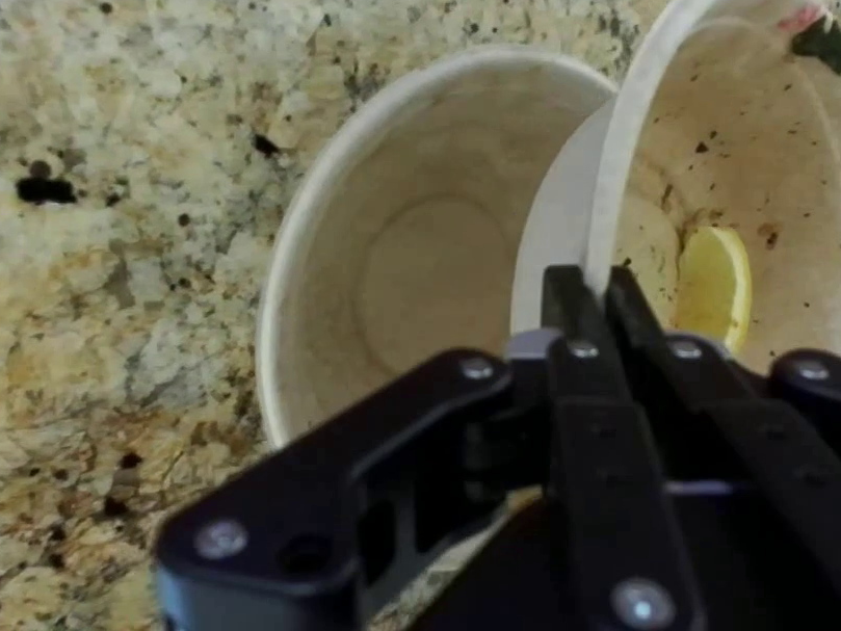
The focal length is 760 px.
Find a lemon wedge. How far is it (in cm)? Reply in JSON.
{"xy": [715, 263], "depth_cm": 26.3}
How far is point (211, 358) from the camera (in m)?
0.295
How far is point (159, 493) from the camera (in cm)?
29.2
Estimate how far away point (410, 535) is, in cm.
11.3
